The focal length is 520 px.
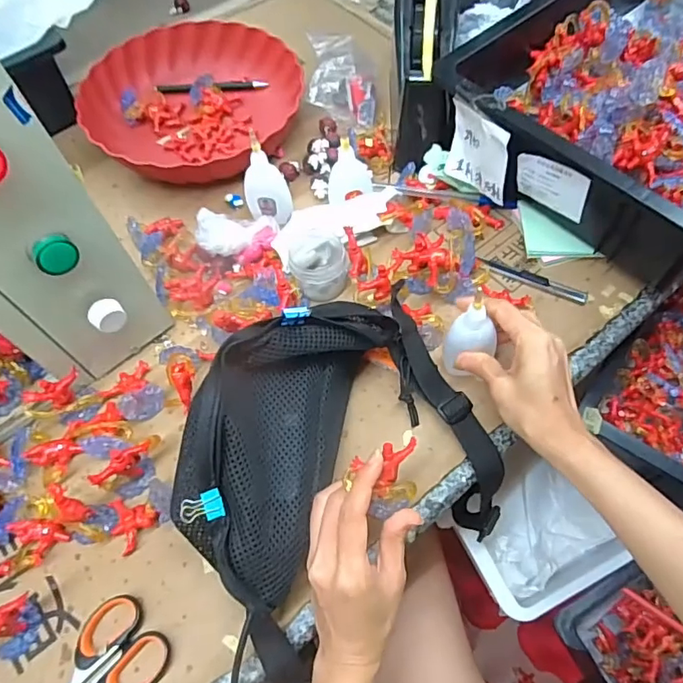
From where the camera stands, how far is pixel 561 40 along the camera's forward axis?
0.601 m

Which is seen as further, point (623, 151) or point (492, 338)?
point (623, 151)

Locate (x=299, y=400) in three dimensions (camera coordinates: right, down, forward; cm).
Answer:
(-3.0, 4.6, 39.1)

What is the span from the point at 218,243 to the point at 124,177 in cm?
21.2

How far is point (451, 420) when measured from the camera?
16.59 inches

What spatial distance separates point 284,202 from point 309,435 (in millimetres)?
278

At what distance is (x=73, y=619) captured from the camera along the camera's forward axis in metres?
0.387

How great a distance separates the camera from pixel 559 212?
50.4 centimetres

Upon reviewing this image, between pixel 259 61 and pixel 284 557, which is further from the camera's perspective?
pixel 259 61

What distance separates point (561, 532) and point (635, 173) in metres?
0.413

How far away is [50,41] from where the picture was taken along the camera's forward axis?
24.41 inches

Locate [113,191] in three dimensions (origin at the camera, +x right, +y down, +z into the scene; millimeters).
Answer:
(-249, -161, 614)

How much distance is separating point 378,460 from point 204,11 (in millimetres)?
774

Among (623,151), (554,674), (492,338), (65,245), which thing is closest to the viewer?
(65,245)

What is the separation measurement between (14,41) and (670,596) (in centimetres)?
76.0

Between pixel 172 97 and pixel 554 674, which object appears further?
pixel 554 674

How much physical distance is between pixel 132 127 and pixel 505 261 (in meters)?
0.473

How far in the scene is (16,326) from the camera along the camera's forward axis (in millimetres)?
410

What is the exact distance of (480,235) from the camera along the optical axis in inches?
21.35

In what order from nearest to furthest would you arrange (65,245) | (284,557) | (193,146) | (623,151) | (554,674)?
(284,557)
(65,245)
(623,151)
(193,146)
(554,674)

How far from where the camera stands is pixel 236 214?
23.41 inches

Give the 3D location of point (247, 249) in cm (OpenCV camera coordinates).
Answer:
(-9.0, -8.7, 53.0)

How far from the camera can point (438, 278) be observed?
487mm
